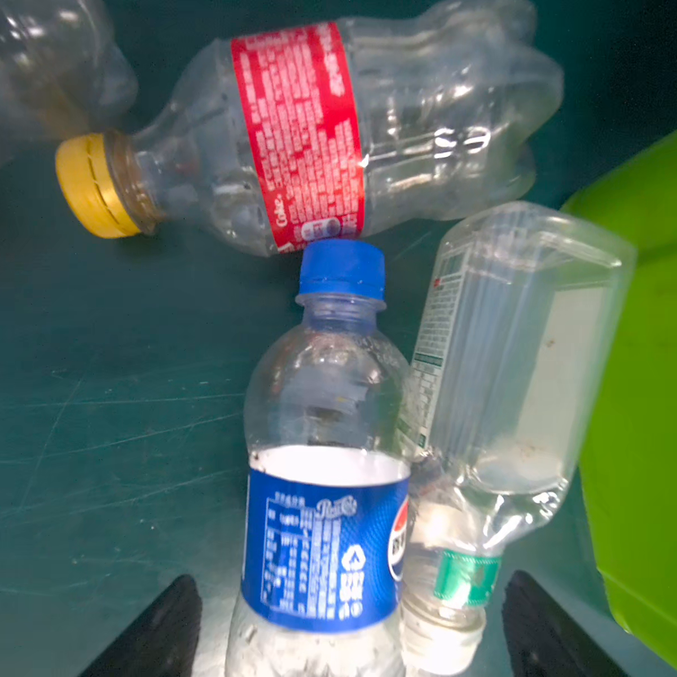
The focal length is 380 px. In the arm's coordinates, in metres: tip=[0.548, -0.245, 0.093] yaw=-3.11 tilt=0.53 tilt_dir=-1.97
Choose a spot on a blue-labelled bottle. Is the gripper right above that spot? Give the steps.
Blue-labelled bottle: pixel (325, 469)
Spot straight below the gripper: (333, 541)
Offset right in the picture ≈ -0.002 m
Offset up in the picture ≈ 0.020 m
Picture right, in the arm's axes = (cos(yaw), sin(yaw)) = (cos(-3.11), sin(-3.11)) = (-1.000, -0.032)
Picture up, in the arm's axes = (-sin(yaw), cos(yaw)) = (0.032, -1.000)
Move = offset right · picture right + offset up · picture up = -0.002 · (-1.000, -0.032) + 0.020 · (0.032, -1.000) = (0.003, -0.020) m
New position = tip + move = (0.548, -0.245) + (0.003, -0.020) = (0.551, -0.265) m
Length of the move = √(0.003² + (-0.020)²) = 0.02022 m
Lined up (within 0.02 m)? 0.02022 ≥ 0.02, so no
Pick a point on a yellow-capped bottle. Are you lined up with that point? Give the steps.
Yellow-capped bottle: pixel (314, 134)
Spot straight below the gripper: (333, 541)
Offset right in the picture ≈ -0.007 m
Offset up in the picture ≈ 0.110 m
Picture right, in the arm's axes = (cos(yaw), sin(yaw)) = (cos(-3.11), sin(-3.11)) = (-1.000, -0.032)
Picture up, in the arm's axes = (-sin(yaw), cos(yaw)) = (0.032, -1.000)
Move = offset right · picture right + offset up · picture up = -0.007 · (-1.000, -0.032) + 0.110 · (0.032, -1.000) = (0.011, -0.110) m
New position = tip + move = (0.548, -0.245) + (0.011, -0.110) = (0.559, -0.355) m
Length of the move = √(0.011² + (-0.110)²) = 0.111 m
Lined up (within 0.02 m)? 0.111 ≥ 0.02, so no
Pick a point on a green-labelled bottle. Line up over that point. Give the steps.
Green-labelled bottle: pixel (502, 376)
Spot straight below the gripper: (333, 541)
Offset right in the picture ≈ 0.055 m
Offset up in the picture ≈ 0.045 m
Picture right, in the arm's axes = (cos(yaw), sin(yaw)) = (cos(-3.11), sin(-3.11)) = (-1.000, -0.032)
Picture up, in the arm's axes = (-sin(yaw), cos(yaw)) = (0.032, -1.000)
Move = offset right · picture right + offset up · picture up = 0.055 · (-1.000, -0.032) + 0.045 · (0.032, -1.000) = (-0.054, -0.047) m
New position = tip + move = (0.548, -0.245) + (-0.054, -0.047) = (0.494, -0.292) m
Length of the move = √((-0.054)² + (-0.047)²) = 0.072 m
Lined up to begin with (within 0.02 m)? 0.072 ≥ 0.02, so no
